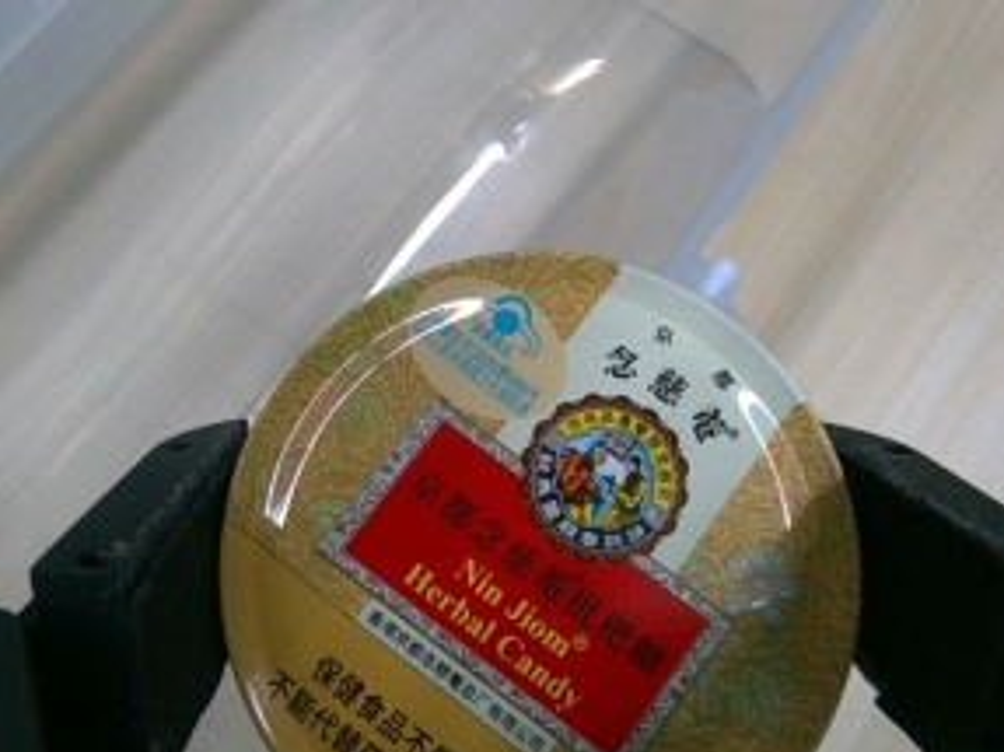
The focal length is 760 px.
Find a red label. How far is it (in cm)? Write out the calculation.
Location: (575, 624)
Endpoints: (394, 487), (658, 688)
Size in pixels = sqrt((658 - 394)^2 + (688 - 487)^2) = 332 px
Real size ≈ 3.4 cm
Depth = focal length * real size / size in pixels = 760 * 3.4 / 332 = 7.8 cm
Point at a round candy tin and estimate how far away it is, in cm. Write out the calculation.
Location: (543, 561)
Endpoints: (225, 545), (855, 545)
Size in pixels = 855 - 225 = 630 px
Real size ≈ 6.7 cm
Depth = focal length * real size / size in pixels = 760 * 6.7 / 630 = 8.1 cm
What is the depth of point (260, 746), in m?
0.215
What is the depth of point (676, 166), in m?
0.252
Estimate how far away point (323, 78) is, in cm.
26.1
